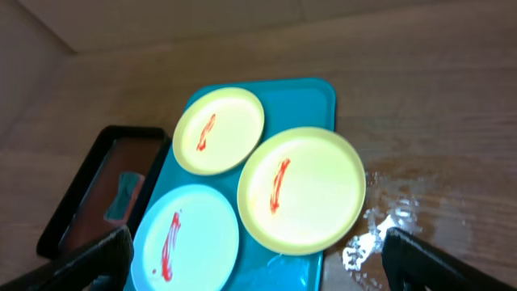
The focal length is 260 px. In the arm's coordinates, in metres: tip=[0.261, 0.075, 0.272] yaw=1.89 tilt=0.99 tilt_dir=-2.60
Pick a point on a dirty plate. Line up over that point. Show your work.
Dirty plate: at (302, 182)
Going straight down, the gripper lands at: (327, 279)
Error right in the picture ≈ -0.022 m
Error up in the picture ≈ 0.134 m
Picture right, in the arm's axes = (cos(yaw), sin(yaw)) = (cos(1.89), sin(1.89)) = (-0.314, 0.949)
Picture up, in the arm's axes = (-sin(yaw), cos(yaw)) = (-0.949, -0.314)
Move = error right * picture right + error up * picture up = -0.022 * (-0.314, 0.949) + 0.134 * (-0.949, -0.314) = (-0.120, -0.063) m
Goal = tip + move = (0.261, 0.075) + (-0.120, -0.063) = (0.141, 0.012) m
Length of the move = sqrt((-0.120)^2 + (-0.063)^2) = 0.136 m
Already lined up (within 0.02 m)? 0.136 >= 0.02, so no
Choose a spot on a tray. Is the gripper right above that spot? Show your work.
Tray: at (296, 99)
Going straight down, the gripper lands at: (327, 279)
Error right in the picture ≈ -0.021 m
Error up in the picture ≈ 0.299 m
Picture right, in the arm's axes = (cos(yaw), sin(yaw)) = (cos(1.89), sin(1.89)) = (-0.314, 0.949)
Picture up, in the arm's axes = (-sin(yaw), cos(yaw)) = (-0.949, -0.314)
Move = error right * picture right + error up * picture up = -0.021 * (-0.314, 0.949) + 0.299 * (-0.949, -0.314) = (-0.277, -0.114) m
Goal = tip + move = (0.261, 0.075) + (-0.277, -0.114) = (-0.016, -0.039) m
Length of the move = sqrt((-0.277)^2 + (-0.114)^2) = 0.300 m
Lined up (within 0.02 m)? 0.300 >= 0.02, so no
